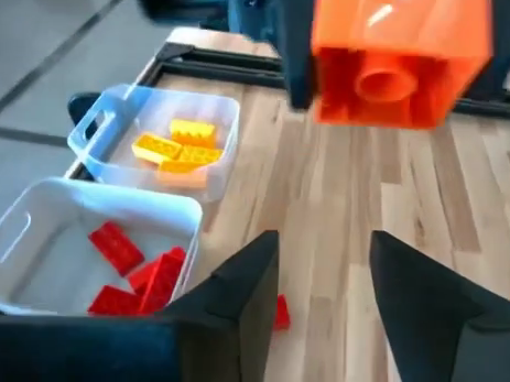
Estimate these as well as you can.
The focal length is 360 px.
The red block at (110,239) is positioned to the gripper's left.
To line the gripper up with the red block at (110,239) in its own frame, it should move 22.7 cm left and 14.1 cm down.
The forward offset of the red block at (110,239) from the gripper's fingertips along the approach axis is 26.7 cm.
